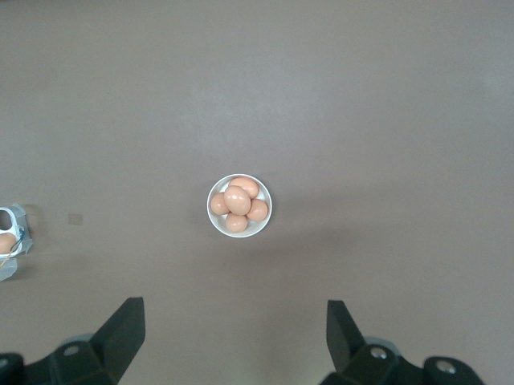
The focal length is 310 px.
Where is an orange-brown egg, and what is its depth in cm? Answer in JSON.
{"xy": [236, 222], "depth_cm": 56.8}
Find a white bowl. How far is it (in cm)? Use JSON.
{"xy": [254, 228], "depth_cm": 58.3}
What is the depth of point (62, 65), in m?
0.586
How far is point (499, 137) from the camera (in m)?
0.588
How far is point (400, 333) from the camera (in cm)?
65.0
